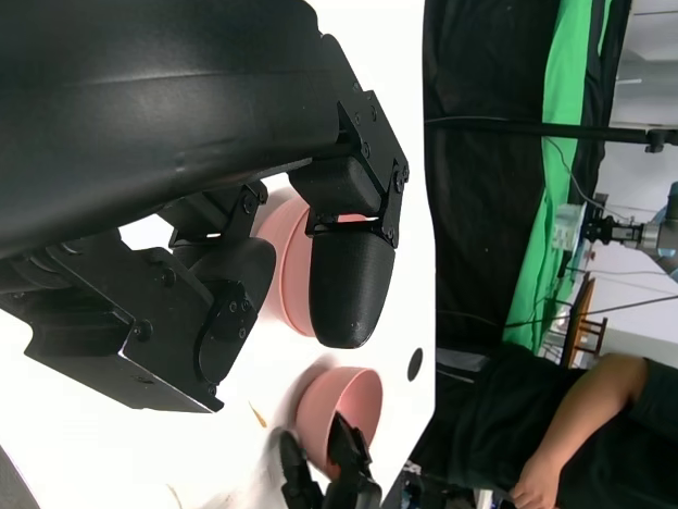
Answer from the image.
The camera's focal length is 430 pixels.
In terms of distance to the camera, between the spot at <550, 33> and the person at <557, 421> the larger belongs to the person at <557, 421>.
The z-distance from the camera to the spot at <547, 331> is 50.9 in.
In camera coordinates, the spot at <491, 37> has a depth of 30.4 in.
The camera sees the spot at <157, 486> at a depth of 12.3 in.
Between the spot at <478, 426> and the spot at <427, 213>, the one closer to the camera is the spot at <427, 213>.
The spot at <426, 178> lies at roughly 38.3 in from the camera.
